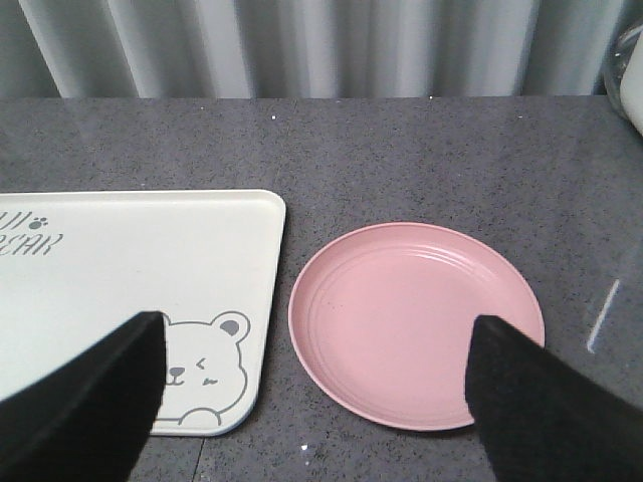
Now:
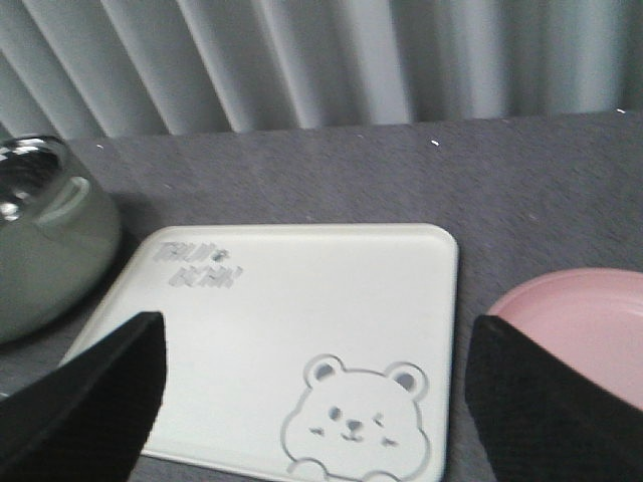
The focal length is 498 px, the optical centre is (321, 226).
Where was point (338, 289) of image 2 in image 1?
[168, 250]
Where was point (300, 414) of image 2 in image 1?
hidden
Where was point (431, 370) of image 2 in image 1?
[254, 315]
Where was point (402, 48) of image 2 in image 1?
[240, 23]
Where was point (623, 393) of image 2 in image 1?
[413, 321]
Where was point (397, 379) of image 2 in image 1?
[221, 326]
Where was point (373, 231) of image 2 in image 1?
[207, 195]
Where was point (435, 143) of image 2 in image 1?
[274, 117]
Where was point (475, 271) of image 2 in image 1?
[301, 229]
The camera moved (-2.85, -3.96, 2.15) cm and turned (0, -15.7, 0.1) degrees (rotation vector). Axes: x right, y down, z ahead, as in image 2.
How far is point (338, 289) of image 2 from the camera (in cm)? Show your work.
Same point in image 1: (168, 250)
Lens distortion: small
Without the rotation = (168, 250) rotated by (0, 15.7, -0.1) degrees = (309, 249)
Shift in y = 249 − 289 = -40 px
Pixels from centre = 249 − 226 = 23 px
Depth = (focal length × move down − pixels from centre × move ahead) / shift = (498 × (-3.96) − 23 × 2.15) / (-40) = (-1972.08 − 49.45) / (-40) = -2021.53 / (-40) = 50.5 cm
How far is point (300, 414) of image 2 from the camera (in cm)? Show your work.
Same point in image 1: hidden, so can't triangulate
Estimated depth ≈ 40.6 cm
